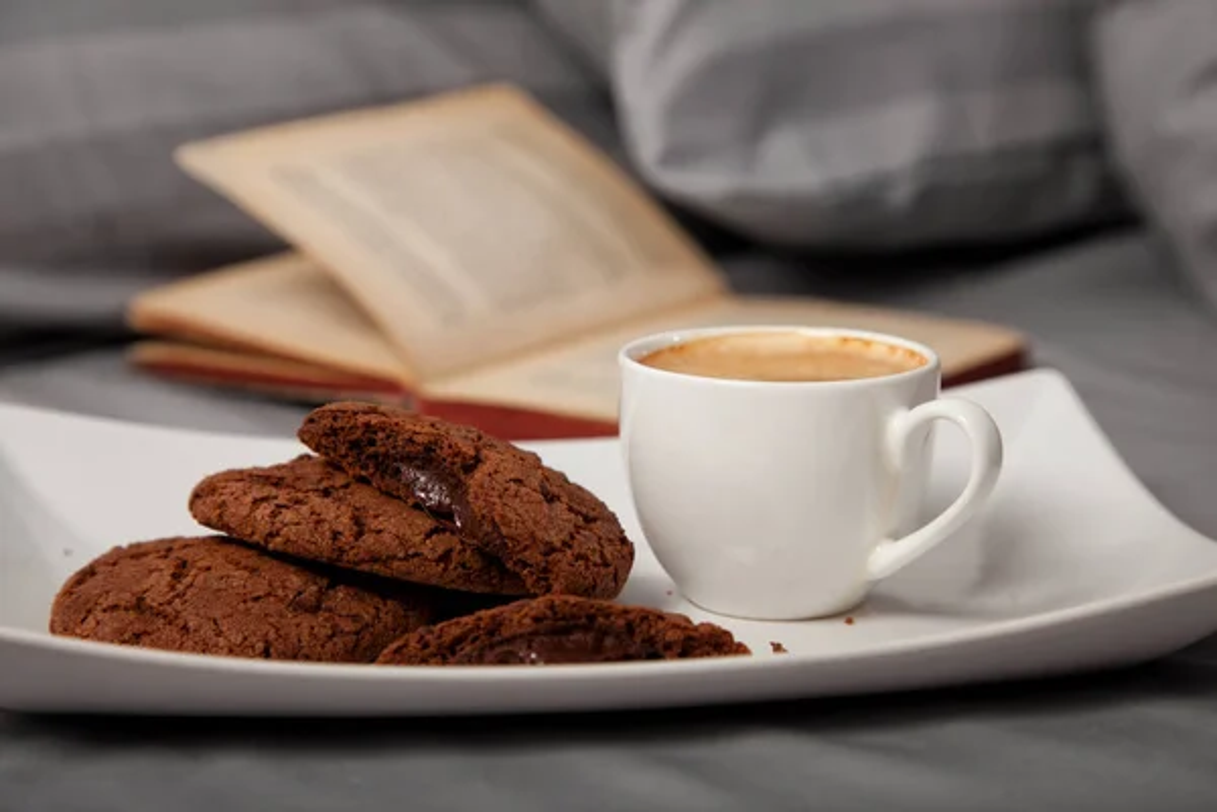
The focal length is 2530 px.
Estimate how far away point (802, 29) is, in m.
0.882
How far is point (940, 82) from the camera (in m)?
0.899
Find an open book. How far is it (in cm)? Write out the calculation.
Position in the image: (463, 268)
Endpoints: (147, 293), (1017, 335)
Apparent size = √((1017 − 147)² + (335 − 293)²) = 871 px
Actual size ≈ 28.3 cm
Depth = focal length × actual size ÷ apparent size = 2530 × 28.3 ÷ 871 = 82.2 cm
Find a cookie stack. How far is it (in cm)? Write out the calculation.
Position in the image: (386, 557)
Endpoints: (76, 575), (745, 648)
Apparent size = √((745 − 76)² + (648 − 575)²) = 673 px
Actual size ≈ 13.2 cm
Depth = focal length × actual size ÷ apparent size = 2530 × 13.2 ÷ 673 = 49.6 cm
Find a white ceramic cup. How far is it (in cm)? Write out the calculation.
Position in the image: (790, 478)
Endpoints: (627, 474), (996, 478)
Apparent size = √((996 − 627)² + (478 − 474)²) = 369 px
Actual size ≈ 7.7 cm
Depth = focal length × actual size ÷ apparent size = 2530 × 7.7 ÷ 369 = 52.8 cm
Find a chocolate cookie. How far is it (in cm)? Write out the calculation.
Position in the image: (234, 605)
Endpoints: (59, 593), (428, 618)
Apparent size = √((428 − 59)² + (618 − 593)²) = 370 px
Actual size ≈ 7.2 cm
Depth = focal length × actual size ÷ apparent size = 2530 × 7.2 ÷ 370 = 49.2 cm
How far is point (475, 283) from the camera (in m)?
0.806
